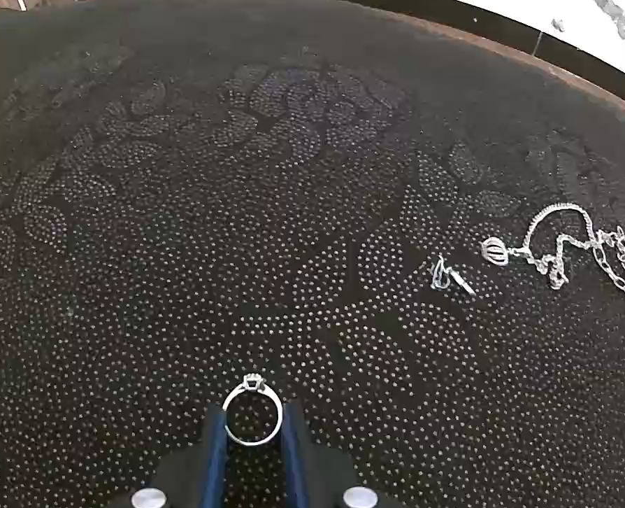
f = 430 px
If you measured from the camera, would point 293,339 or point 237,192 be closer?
Point 293,339 is nearer the lens.
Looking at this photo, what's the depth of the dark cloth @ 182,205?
Close to 16.8 centimetres.
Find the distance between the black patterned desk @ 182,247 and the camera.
I'd estimate 15.6 centimetres.
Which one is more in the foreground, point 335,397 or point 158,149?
I'd say point 335,397.
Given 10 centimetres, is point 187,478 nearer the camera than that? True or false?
True.
